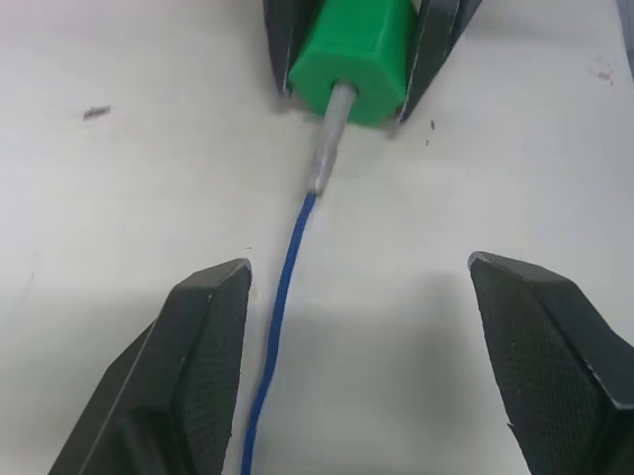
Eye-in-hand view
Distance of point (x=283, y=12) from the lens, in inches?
4.2 inches

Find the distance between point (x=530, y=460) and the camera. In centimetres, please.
7.2 centimetres

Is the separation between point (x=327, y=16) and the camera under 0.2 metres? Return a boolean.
True

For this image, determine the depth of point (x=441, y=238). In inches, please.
4.6 inches

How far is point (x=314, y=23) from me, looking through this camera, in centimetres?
11.0 centimetres

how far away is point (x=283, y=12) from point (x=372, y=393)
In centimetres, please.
9.4 centimetres

